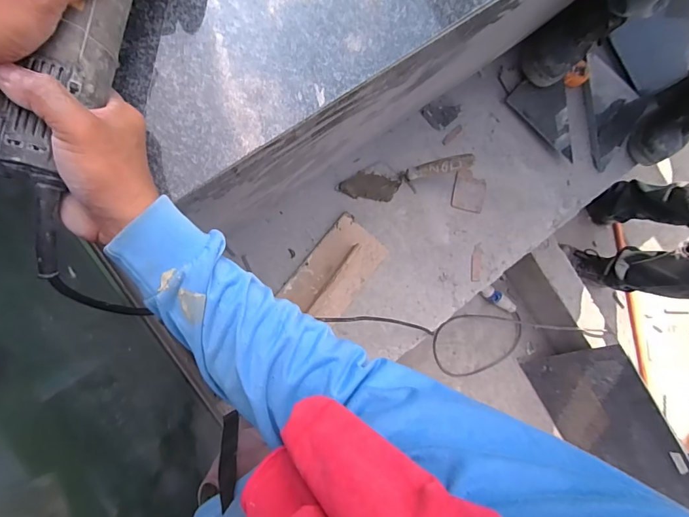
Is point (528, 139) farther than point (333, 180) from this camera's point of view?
Yes

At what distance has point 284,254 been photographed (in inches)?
31.26

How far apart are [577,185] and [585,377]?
876 millimetres

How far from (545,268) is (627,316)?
647 millimetres

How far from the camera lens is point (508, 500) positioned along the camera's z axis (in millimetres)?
204

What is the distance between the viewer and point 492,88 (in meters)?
0.93

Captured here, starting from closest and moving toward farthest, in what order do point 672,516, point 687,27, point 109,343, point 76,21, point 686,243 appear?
point 672,516 < point 76,21 < point 109,343 < point 687,27 < point 686,243

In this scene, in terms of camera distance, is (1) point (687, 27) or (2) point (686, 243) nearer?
(1) point (687, 27)

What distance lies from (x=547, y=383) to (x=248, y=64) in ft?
5.48

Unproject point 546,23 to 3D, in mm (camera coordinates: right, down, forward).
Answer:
(429, -504, 876)

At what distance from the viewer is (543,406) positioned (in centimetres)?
160.4

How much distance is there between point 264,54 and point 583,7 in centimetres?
83.2

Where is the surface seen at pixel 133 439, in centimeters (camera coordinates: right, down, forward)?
(-31.5, 26.9, 56.2)

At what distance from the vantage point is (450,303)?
2.882ft

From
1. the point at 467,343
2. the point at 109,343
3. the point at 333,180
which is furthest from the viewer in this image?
the point at 467,343

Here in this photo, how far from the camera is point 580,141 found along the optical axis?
0.97 meters

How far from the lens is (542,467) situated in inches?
8.68

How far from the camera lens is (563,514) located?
0.19m

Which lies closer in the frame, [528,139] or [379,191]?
[379,191]

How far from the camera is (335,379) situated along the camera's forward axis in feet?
0.97

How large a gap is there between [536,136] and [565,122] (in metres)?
0.08

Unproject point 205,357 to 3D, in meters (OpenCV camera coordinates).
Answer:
(-0.105, 0.074, 0.287)

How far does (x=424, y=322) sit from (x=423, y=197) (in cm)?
27.2
